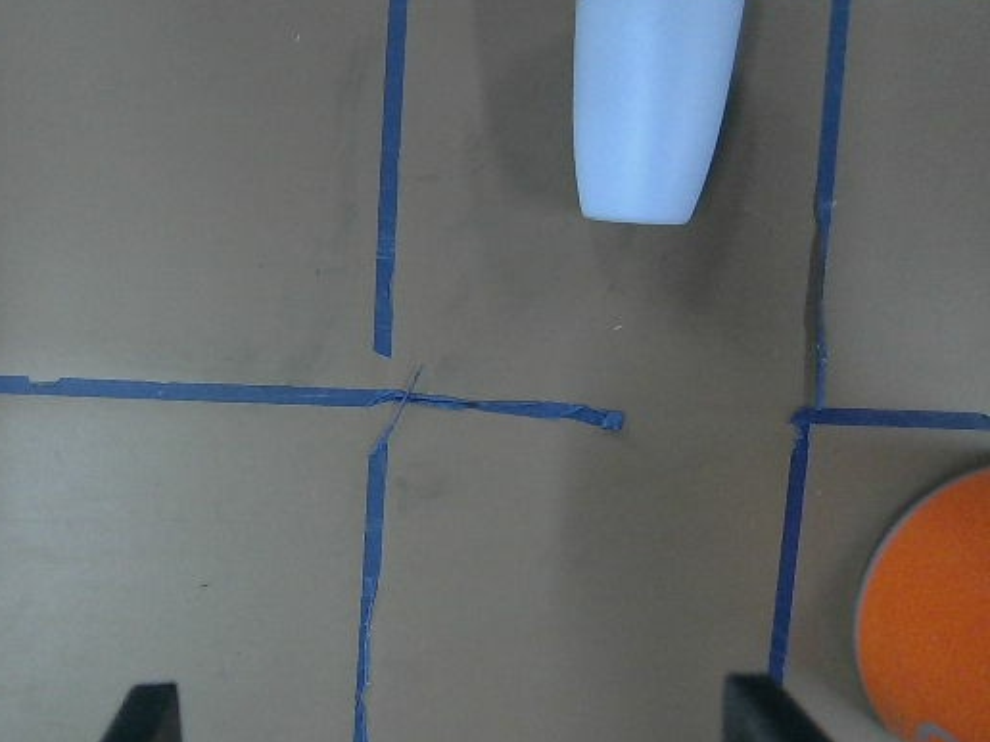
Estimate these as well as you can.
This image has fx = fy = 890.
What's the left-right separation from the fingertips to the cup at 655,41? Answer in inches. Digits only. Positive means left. -4.3
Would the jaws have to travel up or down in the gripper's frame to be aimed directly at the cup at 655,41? up
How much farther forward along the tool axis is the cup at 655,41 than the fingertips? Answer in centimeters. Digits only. 26.4
